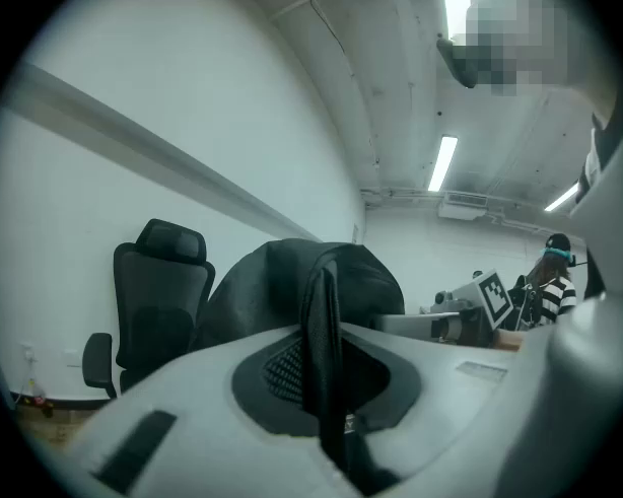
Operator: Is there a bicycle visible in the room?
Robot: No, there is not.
Operator: How far is the spot at pixel (325, 356) away from the spot at pixel (297, 176)? Give it in inches. Answer in a sentence.
Robot: The spot at pixel (325, 356) and the spot at pixel (297, 176) sit about 61 in from each other.
Operator: What distance separates the spot at pixel (222, 349) from the camera? Give it in inches. Answer in a sentence.
Robot: The distance between the lens and the spot at pixel (222, 349) is 3 in.
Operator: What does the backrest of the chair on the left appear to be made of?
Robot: Mesh fabric
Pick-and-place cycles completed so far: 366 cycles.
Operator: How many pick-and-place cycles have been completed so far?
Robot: A total of 366 cycles have been completed so far.
Operator: Find the distance between the spot at pixel (297, 176) and the camera. Give it in inches. Answer in a sentence.
Robot: The spot at pixel (297, 176) lies at roughly 55 in from the camera.
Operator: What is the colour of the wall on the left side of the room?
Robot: The wall is white.
Operator: Relative to the camera, is the spot at pixel (325, 356) farther off than the spot at pixel (198, 233)?
Robot: no
